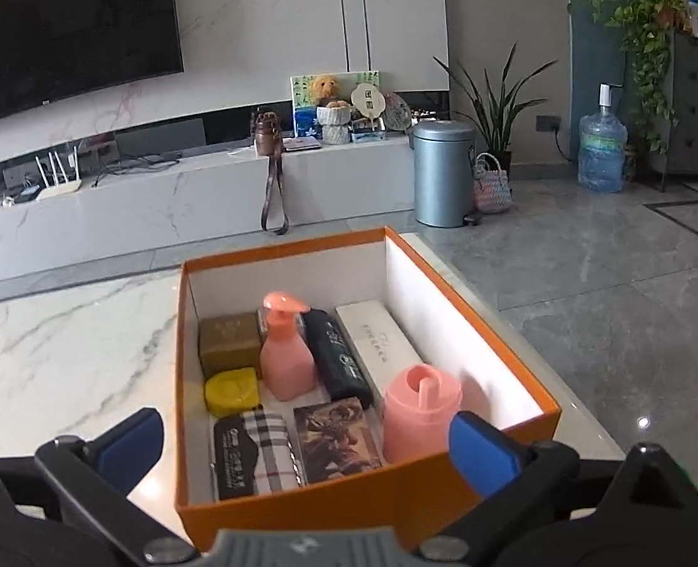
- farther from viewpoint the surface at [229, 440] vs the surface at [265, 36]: The surface at [265, 36].
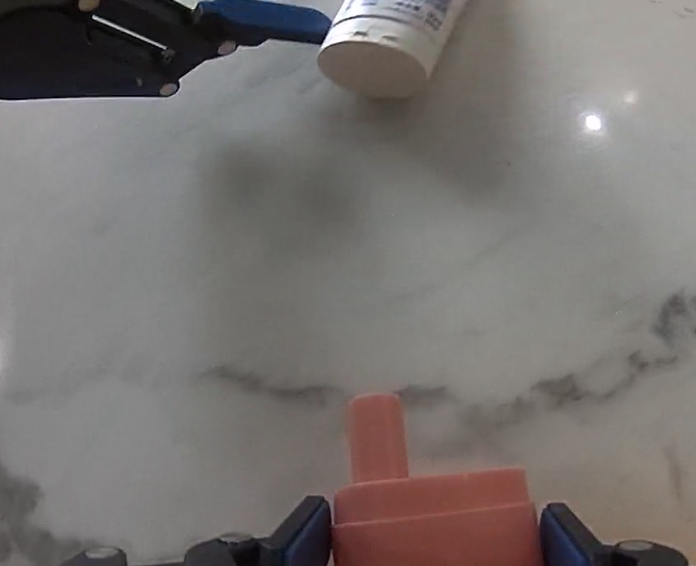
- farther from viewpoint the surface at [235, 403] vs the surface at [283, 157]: The surface at [283, 157].
